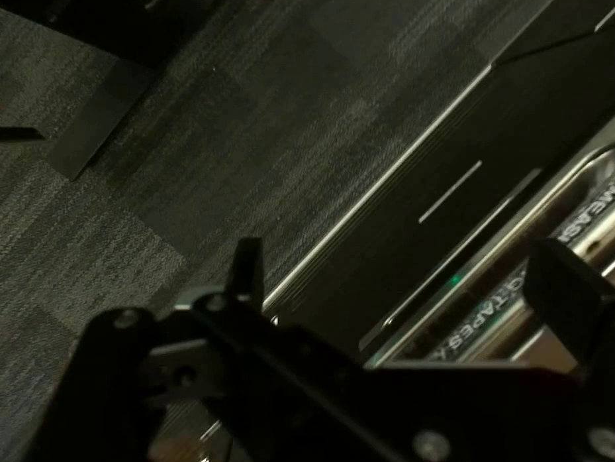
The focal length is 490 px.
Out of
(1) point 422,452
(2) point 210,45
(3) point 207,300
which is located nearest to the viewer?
(1) point 422,452

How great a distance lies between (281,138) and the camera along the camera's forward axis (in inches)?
45.51

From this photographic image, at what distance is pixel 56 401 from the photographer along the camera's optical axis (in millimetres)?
84

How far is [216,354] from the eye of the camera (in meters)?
0.110

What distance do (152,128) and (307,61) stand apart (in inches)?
15.58

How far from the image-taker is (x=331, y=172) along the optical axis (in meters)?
1.167

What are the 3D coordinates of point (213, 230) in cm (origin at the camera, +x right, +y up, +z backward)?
(-23.0, 0.2, -119.0)

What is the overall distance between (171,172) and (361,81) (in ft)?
1.636

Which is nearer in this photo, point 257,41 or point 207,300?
point 207,300

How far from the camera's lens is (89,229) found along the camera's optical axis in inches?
46.82

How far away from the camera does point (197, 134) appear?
1153 millimetres

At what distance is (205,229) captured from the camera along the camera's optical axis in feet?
3.905

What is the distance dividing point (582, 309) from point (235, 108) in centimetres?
108.7

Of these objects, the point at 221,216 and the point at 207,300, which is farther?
the point at 221,216

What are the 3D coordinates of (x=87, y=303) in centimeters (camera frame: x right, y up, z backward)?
(-55.3, -18.1, -122.2)

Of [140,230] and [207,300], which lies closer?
[207,300]

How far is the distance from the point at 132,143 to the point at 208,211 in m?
0.237

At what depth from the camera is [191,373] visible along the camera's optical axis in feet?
0.379

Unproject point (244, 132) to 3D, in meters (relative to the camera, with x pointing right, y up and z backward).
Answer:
(-0.149, 0.232, -1.153)

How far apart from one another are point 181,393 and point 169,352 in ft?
0.041

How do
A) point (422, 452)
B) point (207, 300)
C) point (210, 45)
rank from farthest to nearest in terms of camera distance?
point (210, 45) > point (207, 300) > point (422, 452)

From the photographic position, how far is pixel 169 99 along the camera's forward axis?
1.137 meters

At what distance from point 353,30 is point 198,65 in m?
0.365
